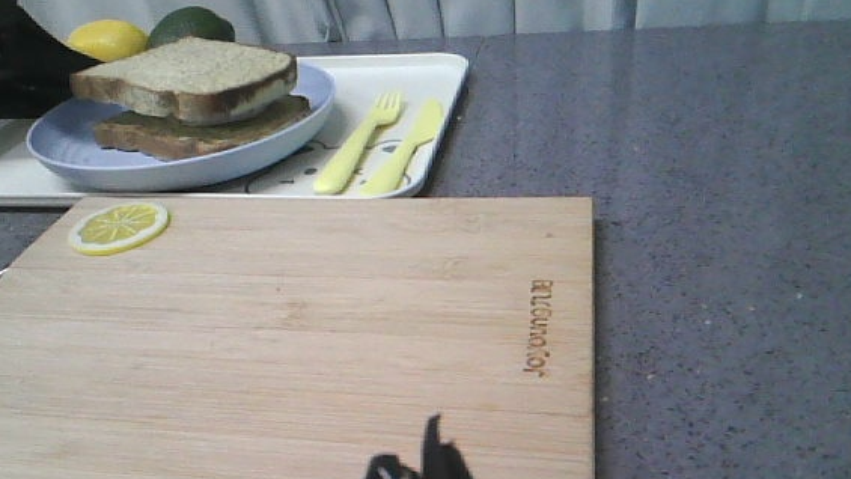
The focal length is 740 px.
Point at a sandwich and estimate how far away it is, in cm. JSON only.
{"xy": [195, 95], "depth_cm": 50.4}
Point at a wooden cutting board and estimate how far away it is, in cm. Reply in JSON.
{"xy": [199, 386], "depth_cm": 33.0}
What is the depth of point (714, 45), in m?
0.655
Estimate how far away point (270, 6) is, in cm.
77.9
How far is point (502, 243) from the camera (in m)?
0.398
